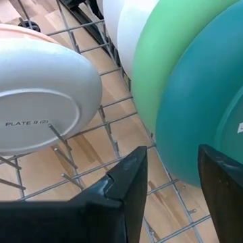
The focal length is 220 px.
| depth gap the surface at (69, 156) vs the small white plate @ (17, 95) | 15.9 cm |
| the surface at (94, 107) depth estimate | 28.9 cm |
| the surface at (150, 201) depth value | 34.6 cm |
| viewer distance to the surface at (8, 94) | 22.1 cm |
